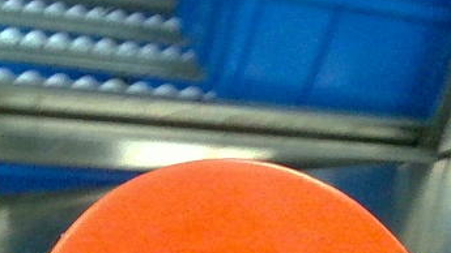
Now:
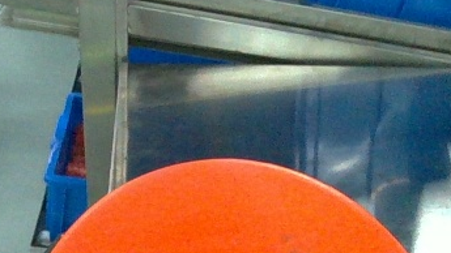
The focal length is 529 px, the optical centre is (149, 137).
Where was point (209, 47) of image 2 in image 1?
[91, 163]
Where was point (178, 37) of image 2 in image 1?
[51, 156]
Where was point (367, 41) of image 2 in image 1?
[273, 137]
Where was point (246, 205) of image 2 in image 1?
moved
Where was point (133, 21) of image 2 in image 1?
out of view
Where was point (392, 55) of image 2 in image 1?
[301, 152]
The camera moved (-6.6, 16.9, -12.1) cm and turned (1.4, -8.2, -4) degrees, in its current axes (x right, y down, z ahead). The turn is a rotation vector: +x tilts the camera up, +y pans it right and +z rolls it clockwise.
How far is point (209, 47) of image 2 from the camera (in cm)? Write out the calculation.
In image 1: (91, 163)
Lens distortion: small
Without the rotation = (91, 163) rotated by (-1.4, 8.2, 4) degrees = (165, 174)
Parallax in y = 174 - 47 = 127 px
Pixels from centre = 174 - 137 = 37 px
Depth = (focal length * move down - pixels from centre * move ahead) / parallax = (529 * 16.9 - 37 * (-12.1)) / 127 = (8940.1 - (-447.7)) / 127 = 9387.8 / 127 = 73.9 cm
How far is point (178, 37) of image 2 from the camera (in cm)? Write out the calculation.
In image 1: (51, 156)
Lens distortion: small
Without the rotation = (51, 156) rotated by (-1.4, 8.2, 4) degrees = (126, 164)
Parallax in y = 164 - 37 = 127 px
Pixels from centre = 164 - 137 = 27 px
Depth = (focal length * move down - pixels from centre * move ahead) / parallax = (529 * 16.9 - 27 * (-12.1)) / 127 = (8940.1 - (-326.7)) / 127 = 9266.8 / 127 = 73.0 cm
